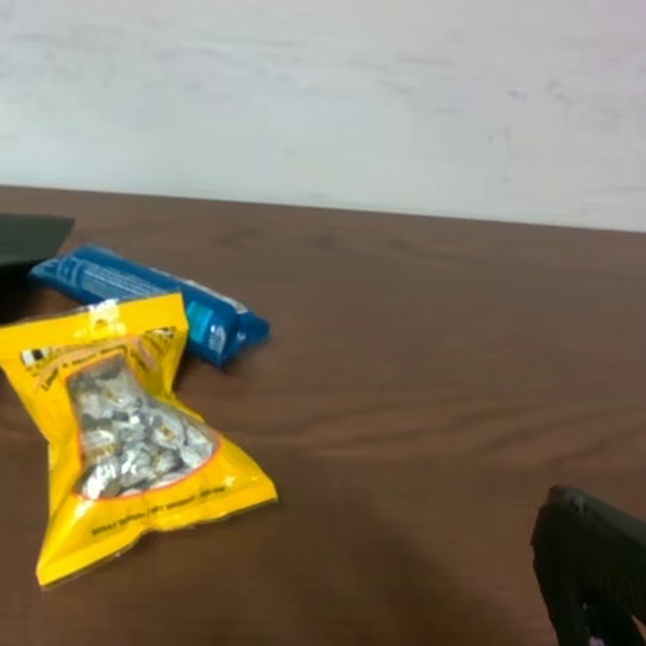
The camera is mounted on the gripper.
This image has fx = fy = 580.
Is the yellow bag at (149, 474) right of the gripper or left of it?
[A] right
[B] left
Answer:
B
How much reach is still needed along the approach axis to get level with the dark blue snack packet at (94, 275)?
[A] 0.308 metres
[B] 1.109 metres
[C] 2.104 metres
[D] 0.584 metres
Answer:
A
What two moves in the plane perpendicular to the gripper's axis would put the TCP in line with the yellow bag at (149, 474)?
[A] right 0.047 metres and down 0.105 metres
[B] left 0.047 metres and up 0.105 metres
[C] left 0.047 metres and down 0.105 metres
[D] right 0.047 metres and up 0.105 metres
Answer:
C
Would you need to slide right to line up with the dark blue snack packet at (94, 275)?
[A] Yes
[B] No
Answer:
B
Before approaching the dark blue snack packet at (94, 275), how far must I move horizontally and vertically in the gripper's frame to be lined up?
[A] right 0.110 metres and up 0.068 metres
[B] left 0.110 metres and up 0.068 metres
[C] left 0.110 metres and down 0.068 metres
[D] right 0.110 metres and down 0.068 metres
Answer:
C
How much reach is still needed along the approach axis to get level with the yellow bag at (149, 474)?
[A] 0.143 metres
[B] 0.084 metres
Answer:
A
